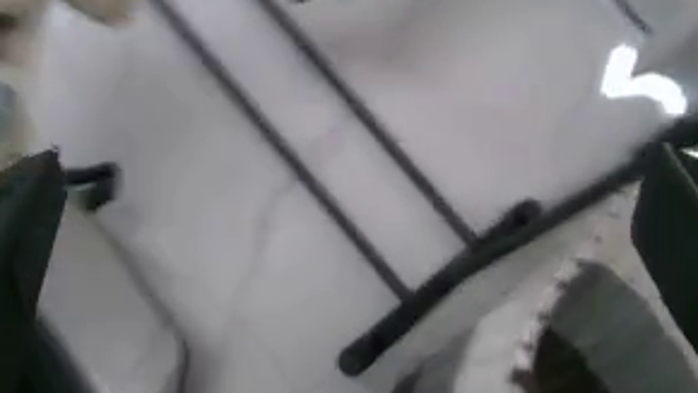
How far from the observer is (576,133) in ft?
4.33

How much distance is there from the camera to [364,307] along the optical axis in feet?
3.58

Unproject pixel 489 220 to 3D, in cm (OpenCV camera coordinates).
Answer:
(21.1, 3.7, 120.6)

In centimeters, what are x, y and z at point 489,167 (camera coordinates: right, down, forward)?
(21.7, -4.5, 124.1)

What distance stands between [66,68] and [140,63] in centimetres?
10.4

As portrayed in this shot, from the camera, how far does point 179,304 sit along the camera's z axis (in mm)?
1011

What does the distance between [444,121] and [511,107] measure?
129 mm

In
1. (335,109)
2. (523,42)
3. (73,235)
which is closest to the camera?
(73,235)

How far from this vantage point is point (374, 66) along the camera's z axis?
123.4 centimetres

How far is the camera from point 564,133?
4.299ft

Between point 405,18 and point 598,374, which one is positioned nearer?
point 598,374

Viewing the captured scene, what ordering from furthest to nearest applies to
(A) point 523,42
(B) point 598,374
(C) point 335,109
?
1. (A) point 523,42
2. (C) point 335,109
3. (B) point 598,374

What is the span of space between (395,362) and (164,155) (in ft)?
1.40

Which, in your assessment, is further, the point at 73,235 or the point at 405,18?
the point at 405,18

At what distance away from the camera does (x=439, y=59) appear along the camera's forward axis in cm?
128.2

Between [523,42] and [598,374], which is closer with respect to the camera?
[598,374]

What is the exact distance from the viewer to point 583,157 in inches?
51.37

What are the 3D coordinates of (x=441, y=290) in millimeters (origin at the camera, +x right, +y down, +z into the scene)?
(128, 132, 1117)

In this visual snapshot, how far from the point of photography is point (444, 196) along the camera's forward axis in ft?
3.91

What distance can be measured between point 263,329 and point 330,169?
0.26 m

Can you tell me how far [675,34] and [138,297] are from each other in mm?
975

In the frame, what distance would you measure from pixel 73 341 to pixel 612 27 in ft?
3.61

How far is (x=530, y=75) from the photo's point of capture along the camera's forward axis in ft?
4.36
